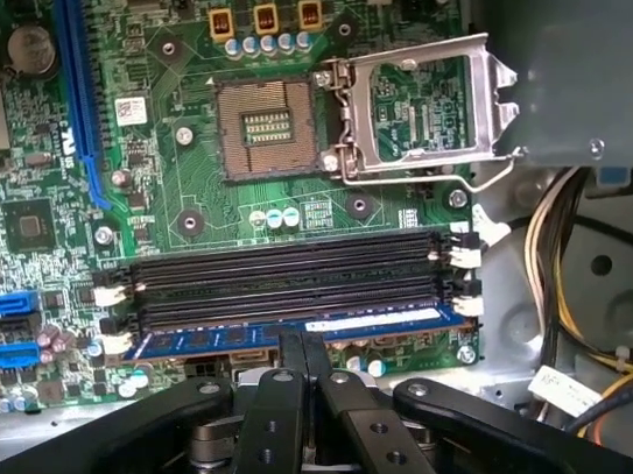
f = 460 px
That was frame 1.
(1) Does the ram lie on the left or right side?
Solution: left
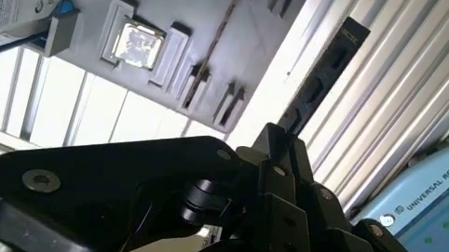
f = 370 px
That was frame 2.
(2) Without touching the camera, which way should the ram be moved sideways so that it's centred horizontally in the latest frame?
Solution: left
